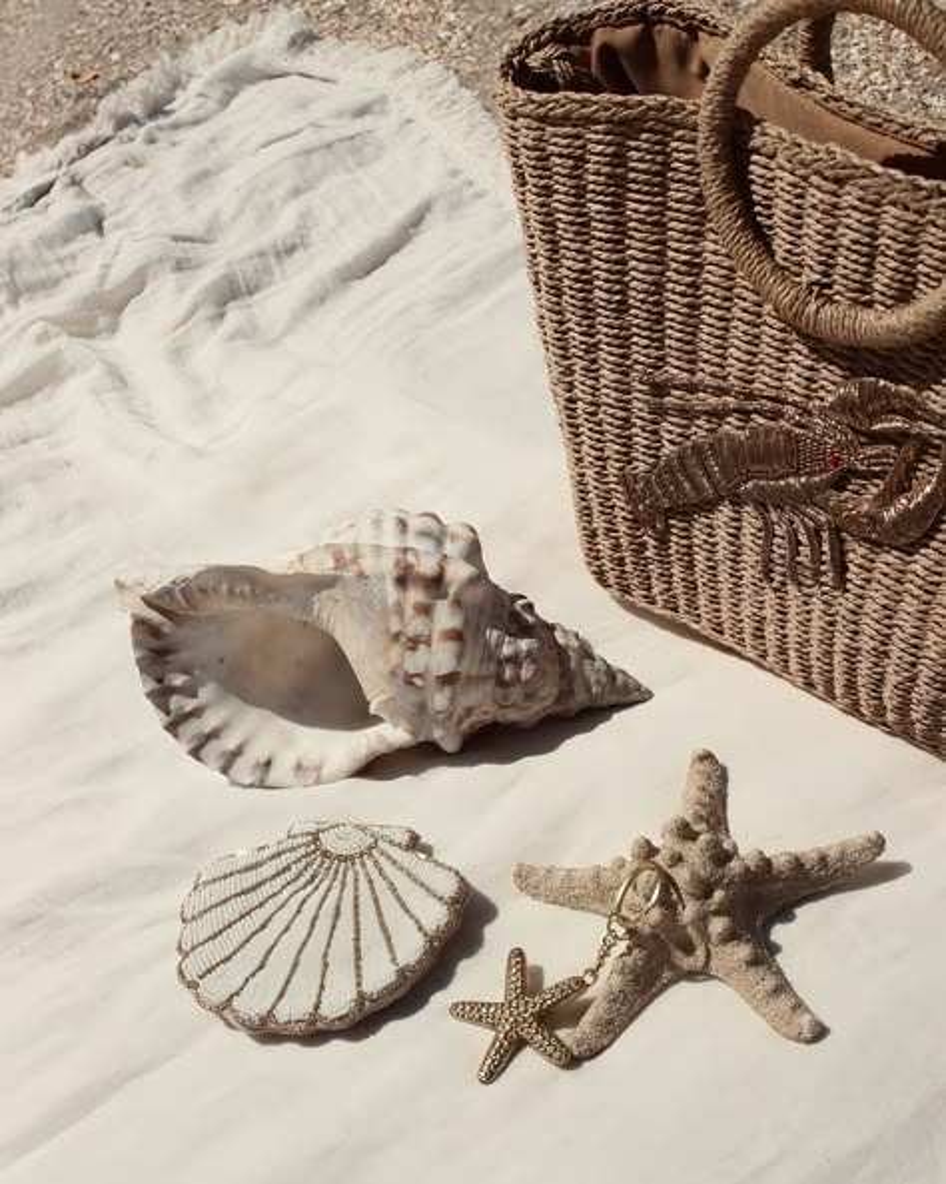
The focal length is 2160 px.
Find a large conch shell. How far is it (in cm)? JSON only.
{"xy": [356, 655], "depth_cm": 99.9}
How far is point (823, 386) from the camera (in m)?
0.92
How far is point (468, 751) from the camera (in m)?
1.04
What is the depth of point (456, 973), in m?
0.93
